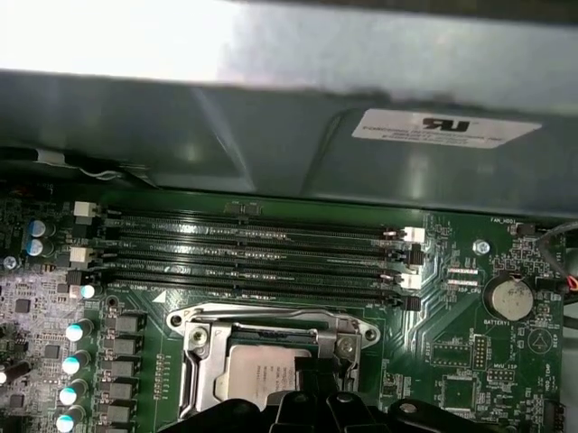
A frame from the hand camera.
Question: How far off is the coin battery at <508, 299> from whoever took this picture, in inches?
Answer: Approximately 6.7 inches.

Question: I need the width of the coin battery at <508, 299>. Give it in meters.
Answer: About 0.023 meters across.

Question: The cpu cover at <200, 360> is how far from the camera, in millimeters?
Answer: 167 millimeters from the camera.

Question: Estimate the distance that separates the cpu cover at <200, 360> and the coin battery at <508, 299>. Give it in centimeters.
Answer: That's roughly 14.9 centimeters.

